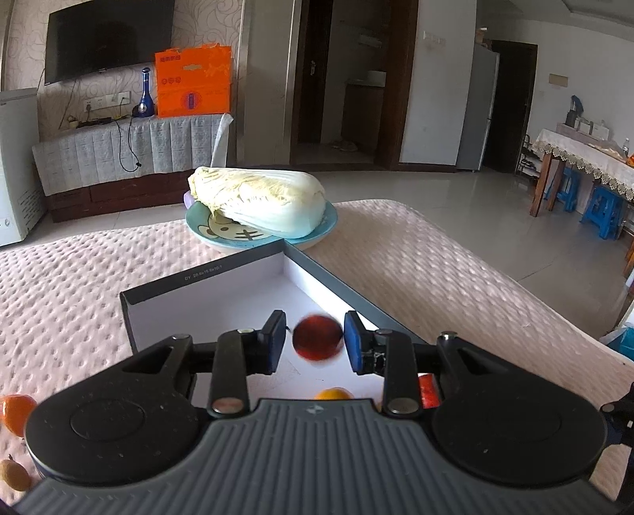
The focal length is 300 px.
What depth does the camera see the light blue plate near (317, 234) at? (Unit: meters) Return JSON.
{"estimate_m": 0.374}
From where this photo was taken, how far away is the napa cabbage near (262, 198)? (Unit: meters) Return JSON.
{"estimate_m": 0.351}
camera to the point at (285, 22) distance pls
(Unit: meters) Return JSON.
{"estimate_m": 1.595}
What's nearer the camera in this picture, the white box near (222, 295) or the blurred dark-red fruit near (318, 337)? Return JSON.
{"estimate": "blurred dark-red fruit"}
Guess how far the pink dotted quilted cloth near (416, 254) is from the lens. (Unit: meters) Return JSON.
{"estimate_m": 0.389}
